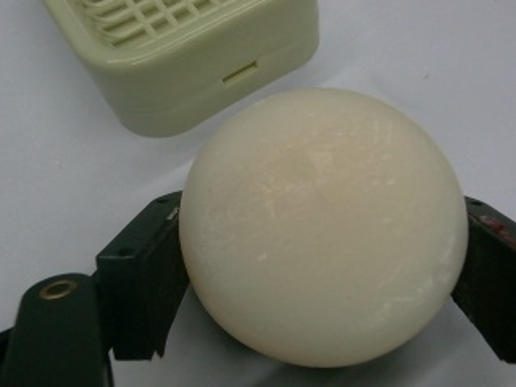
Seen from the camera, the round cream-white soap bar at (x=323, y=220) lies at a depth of 69 mm.
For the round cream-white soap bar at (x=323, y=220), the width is 60 mm.
